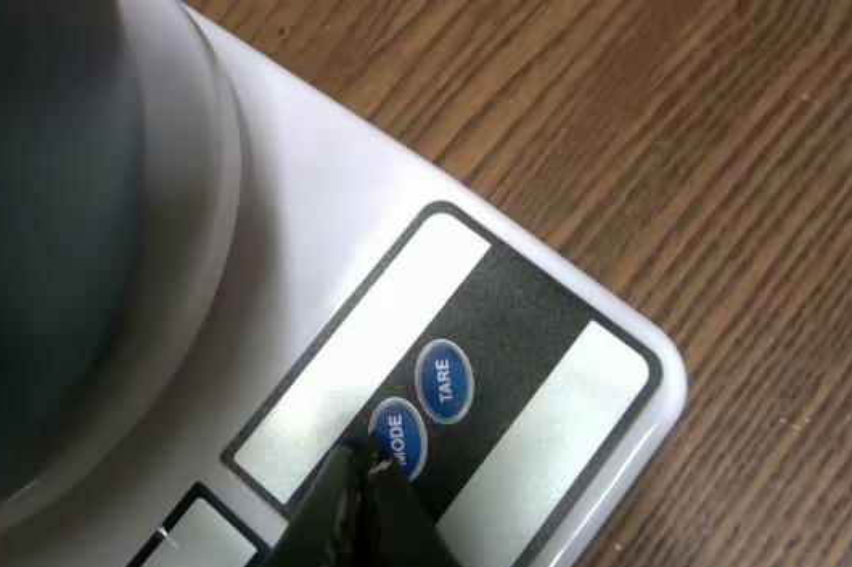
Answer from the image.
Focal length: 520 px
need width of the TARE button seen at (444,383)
About 1.1 centimeters.
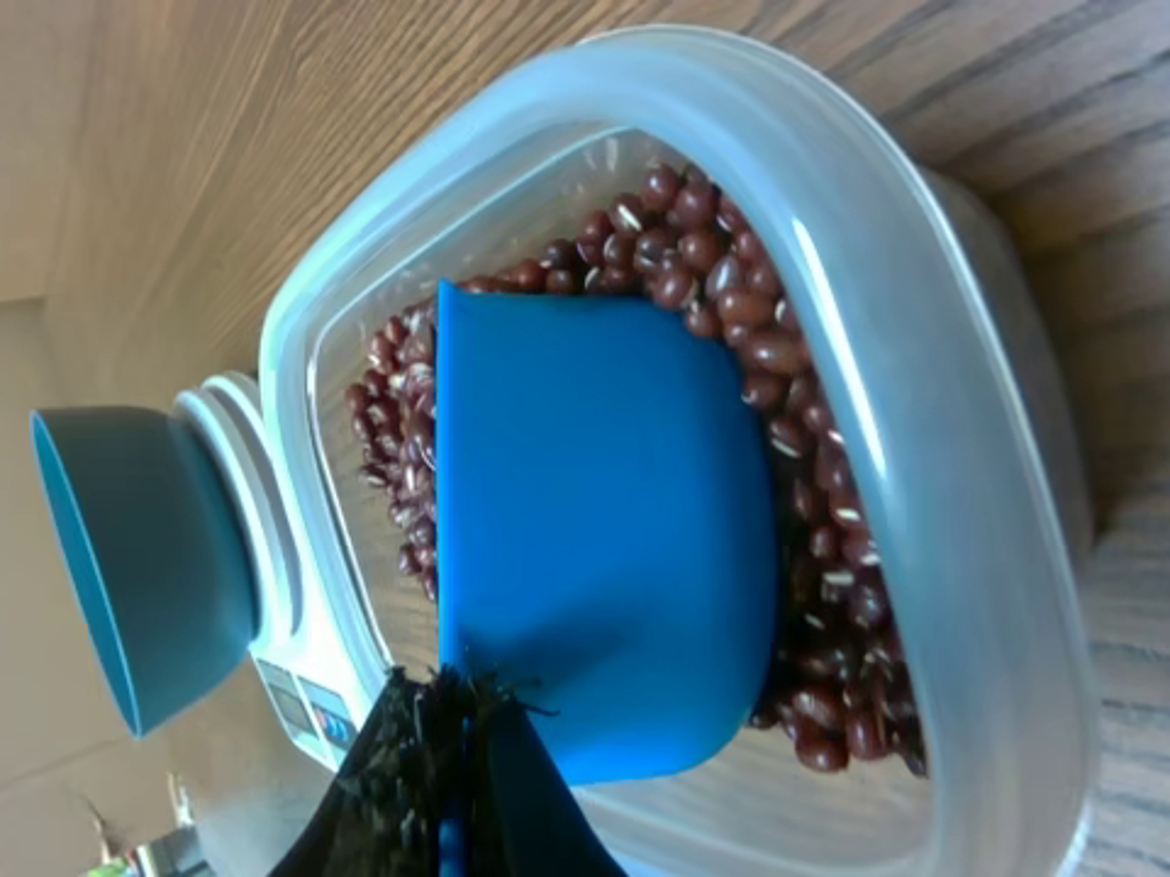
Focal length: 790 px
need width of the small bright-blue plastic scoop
About 4.7 centimeters.
